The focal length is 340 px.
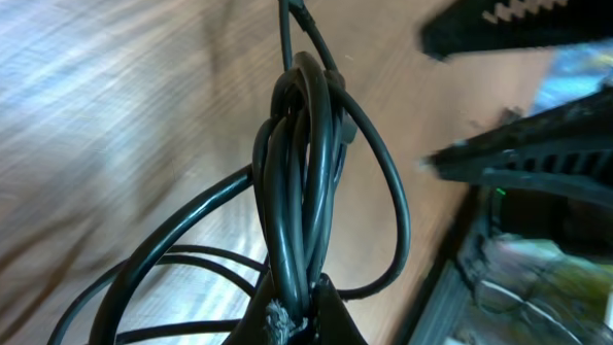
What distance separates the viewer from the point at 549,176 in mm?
106

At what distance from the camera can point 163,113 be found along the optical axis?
18.2 centimetres

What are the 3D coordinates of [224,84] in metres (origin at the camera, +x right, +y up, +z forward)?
(-0.050, 0.053, 0.203)

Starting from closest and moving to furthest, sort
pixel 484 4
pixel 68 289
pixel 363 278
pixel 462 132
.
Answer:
pixel 484 4 < pixel 68 289 < pixel 363 278 < pixel 462 132

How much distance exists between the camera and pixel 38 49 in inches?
5.78

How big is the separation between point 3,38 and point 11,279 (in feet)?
0.341

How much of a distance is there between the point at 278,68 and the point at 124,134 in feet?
0.351

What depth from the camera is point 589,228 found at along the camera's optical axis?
0.970 ft

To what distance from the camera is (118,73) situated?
16.7 cm

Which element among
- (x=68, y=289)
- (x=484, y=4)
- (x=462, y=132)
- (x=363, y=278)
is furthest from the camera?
(x=462, y=132)

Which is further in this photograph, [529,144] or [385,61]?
[385,61]

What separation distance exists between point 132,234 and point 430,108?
0.969 ft

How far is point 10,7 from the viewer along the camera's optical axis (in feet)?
0.461

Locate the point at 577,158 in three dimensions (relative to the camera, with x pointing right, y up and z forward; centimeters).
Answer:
(8.3, 0.4, 10.2)

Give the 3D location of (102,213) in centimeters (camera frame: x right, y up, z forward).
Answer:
(-10.2, -2.1, 16.5)

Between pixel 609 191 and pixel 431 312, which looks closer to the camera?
pixel 609 191

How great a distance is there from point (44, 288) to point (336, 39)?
23.8 centimetres

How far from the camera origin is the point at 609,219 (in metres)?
0.288

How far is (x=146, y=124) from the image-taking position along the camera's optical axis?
177 mm

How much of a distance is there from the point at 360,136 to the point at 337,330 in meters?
0.231

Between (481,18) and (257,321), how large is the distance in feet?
0.431

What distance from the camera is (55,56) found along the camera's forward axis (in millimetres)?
150

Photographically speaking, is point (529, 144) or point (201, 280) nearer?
point (529, 144)
